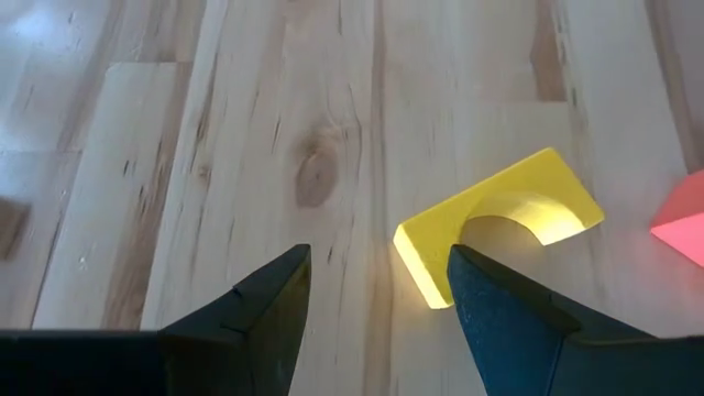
A tight bounding box around the yellow block near (x=534, y=194) must grow to also include the red block near (x=678, y=223). Which side edge has to be pushed outward, the right or left one? Answer in JSON.
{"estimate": "right"}
Which of the yellow block near (x=534, y=194) or the red block near (x=678, y=223) could be slid right, as the camera sees it, without getting any closer to the other? Answer in JSON.
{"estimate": "the red block"}
